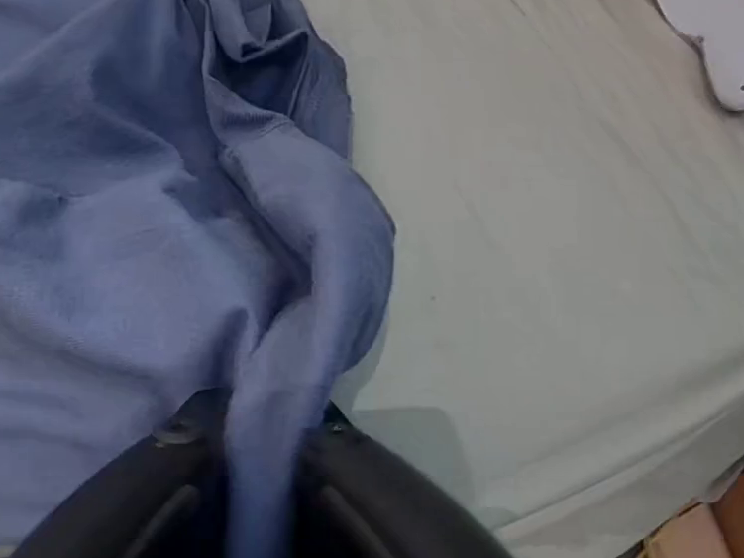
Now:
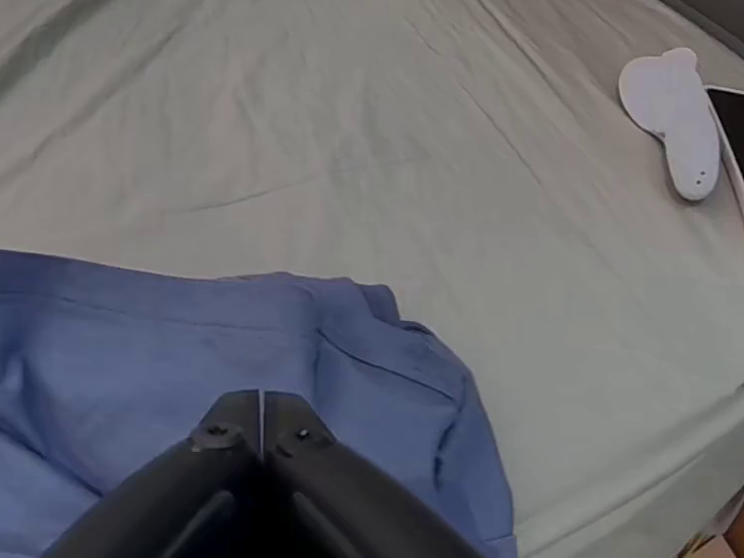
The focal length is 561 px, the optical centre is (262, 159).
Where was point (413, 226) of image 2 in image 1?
[415, 96]
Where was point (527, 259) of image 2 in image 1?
[548, 145]
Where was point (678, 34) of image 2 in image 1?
out of view
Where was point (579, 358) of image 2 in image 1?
[606, 266]
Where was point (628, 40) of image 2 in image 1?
out of view
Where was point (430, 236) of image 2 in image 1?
[434, 109]
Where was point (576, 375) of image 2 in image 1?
[602, 285]
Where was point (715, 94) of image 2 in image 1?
out of view
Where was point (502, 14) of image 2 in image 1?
out of view
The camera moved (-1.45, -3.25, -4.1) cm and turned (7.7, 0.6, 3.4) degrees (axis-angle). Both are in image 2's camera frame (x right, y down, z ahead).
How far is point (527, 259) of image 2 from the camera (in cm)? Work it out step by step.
Match in image 1: (548, 145)
Lens distortion: too large to triangulate
Estimated depth ≈ 25.0 cm
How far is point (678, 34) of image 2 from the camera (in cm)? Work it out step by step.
Match in image 1: out of view, so can't triangulate
Estimated depth ≈ 40.1 cm
